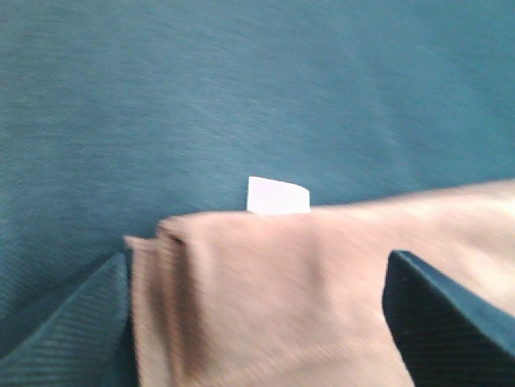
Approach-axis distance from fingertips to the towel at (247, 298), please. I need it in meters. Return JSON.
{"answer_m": 0.036}
